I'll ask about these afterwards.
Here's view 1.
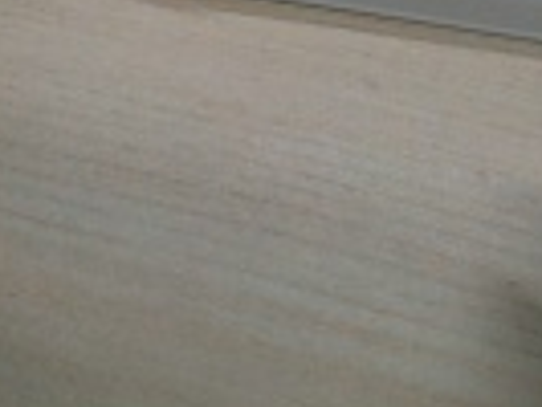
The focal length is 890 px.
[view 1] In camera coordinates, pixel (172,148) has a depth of 11.7 cm.
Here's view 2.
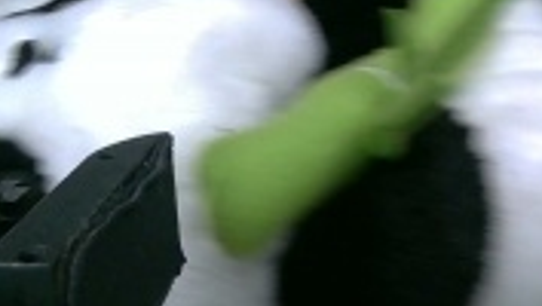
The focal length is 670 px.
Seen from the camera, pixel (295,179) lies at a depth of 11.8 cm.
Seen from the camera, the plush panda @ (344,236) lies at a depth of 13.2 cm.
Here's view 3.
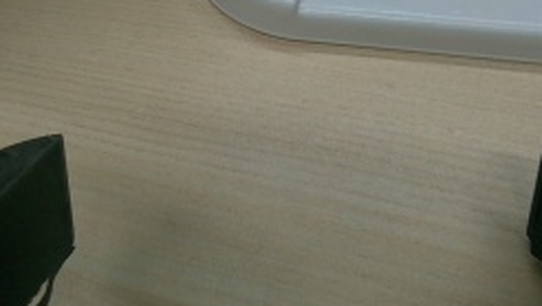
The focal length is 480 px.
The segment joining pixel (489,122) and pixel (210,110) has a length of 6.9 cm.
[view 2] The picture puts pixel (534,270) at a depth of 12.8 cm.
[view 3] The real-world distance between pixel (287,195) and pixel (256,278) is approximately 2.0 cm.
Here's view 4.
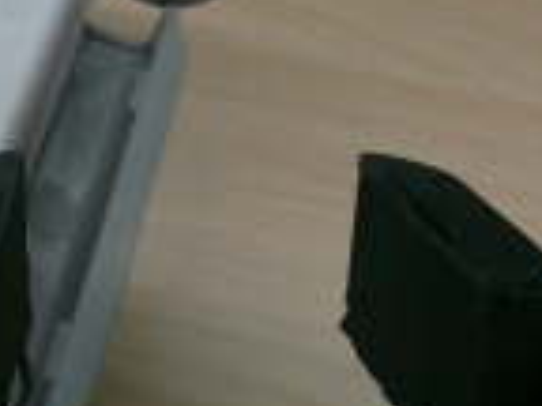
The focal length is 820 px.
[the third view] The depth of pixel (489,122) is 11.6 cm.
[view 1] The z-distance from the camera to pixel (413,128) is 12.2 cm.
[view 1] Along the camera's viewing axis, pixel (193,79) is 12.1 cm out.
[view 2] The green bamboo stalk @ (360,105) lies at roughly 12.4 cm from the camera.
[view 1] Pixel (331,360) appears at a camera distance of 10.7 cm.
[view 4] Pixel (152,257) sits 25.6 cm from the camera.
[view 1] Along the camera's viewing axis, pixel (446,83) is 12.5 cm out.
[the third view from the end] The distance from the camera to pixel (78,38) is 13.9 cm.
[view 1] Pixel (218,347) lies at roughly 10.6 cm from the camera.
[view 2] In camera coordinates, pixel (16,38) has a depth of 14.4 cm.
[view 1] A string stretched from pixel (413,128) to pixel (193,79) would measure 3.0 cm.
